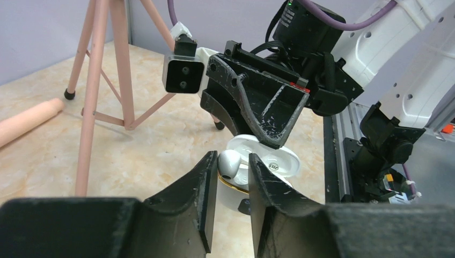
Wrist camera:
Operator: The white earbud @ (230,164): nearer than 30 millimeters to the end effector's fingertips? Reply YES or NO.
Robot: YES
